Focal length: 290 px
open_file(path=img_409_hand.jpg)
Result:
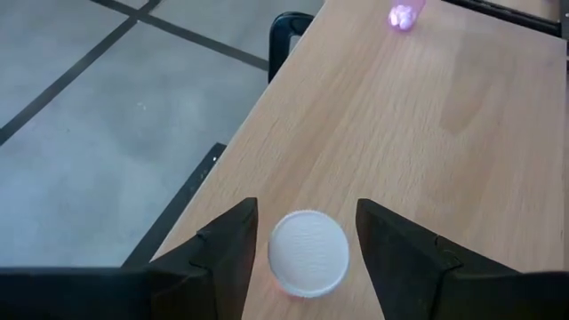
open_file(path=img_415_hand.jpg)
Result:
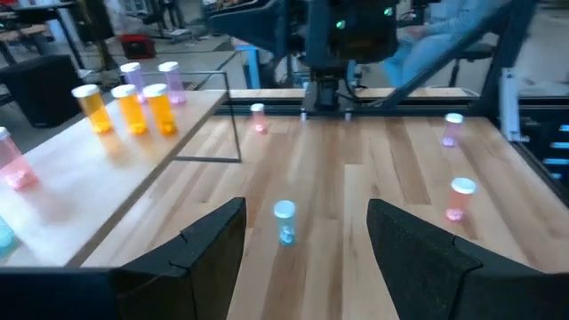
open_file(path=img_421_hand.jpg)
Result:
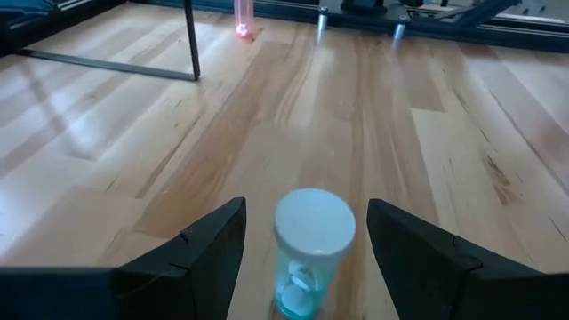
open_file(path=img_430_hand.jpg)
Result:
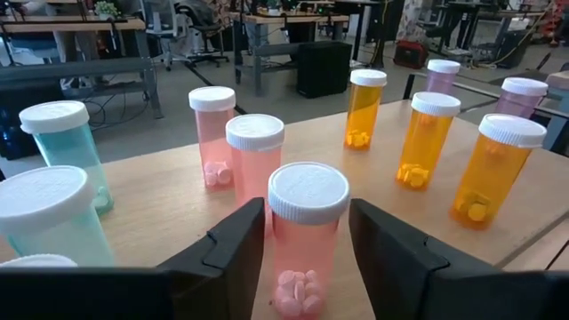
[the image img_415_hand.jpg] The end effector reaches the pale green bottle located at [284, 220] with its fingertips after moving 1.4 cm left, 14.2 cm down and 22.6 cm forward.
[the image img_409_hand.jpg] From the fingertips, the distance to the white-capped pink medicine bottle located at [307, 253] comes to 2.4 cm.
